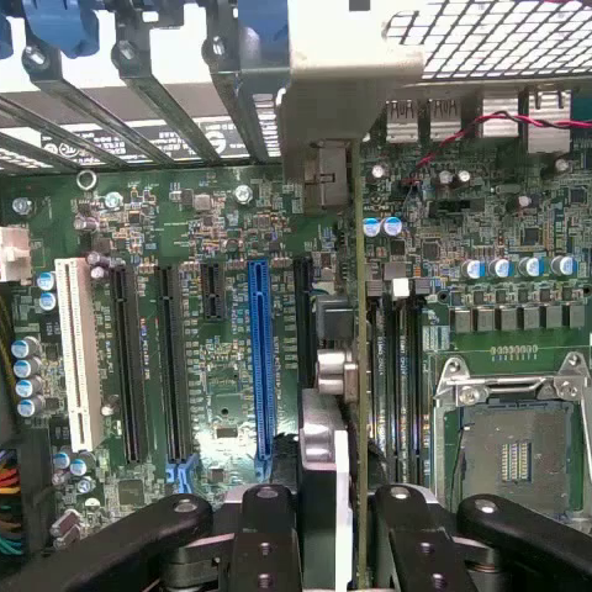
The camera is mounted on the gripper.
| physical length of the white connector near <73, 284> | 8 centimeters |
